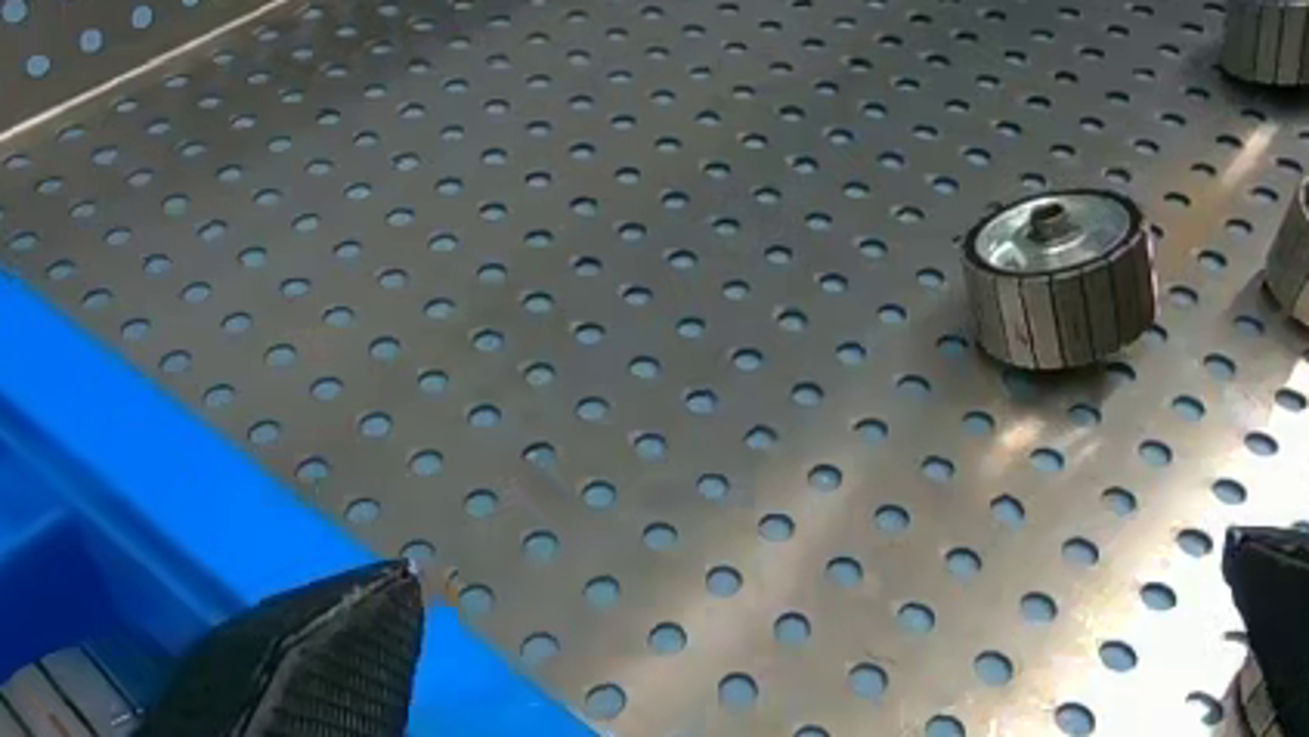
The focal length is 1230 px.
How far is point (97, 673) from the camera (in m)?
0.154
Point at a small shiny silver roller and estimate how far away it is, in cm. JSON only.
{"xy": [1059, 261], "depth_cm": 24.4}
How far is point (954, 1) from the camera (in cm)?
34.5
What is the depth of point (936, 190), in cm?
28.6
